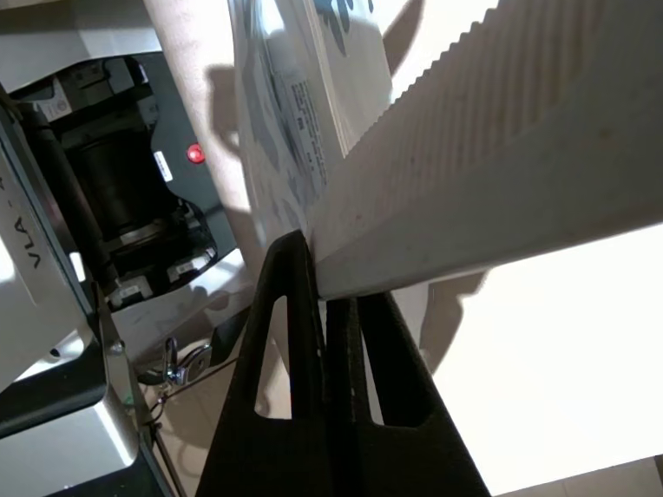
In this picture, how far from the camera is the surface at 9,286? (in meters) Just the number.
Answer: 0.292
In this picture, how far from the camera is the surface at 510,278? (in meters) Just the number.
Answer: 0.243
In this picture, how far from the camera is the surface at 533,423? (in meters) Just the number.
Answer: 0.255
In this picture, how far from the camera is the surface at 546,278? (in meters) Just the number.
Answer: 0.243
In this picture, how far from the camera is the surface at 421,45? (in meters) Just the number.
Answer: 0.224
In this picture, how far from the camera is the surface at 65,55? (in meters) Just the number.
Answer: 0.710
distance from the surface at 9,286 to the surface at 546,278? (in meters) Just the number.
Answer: 0.272
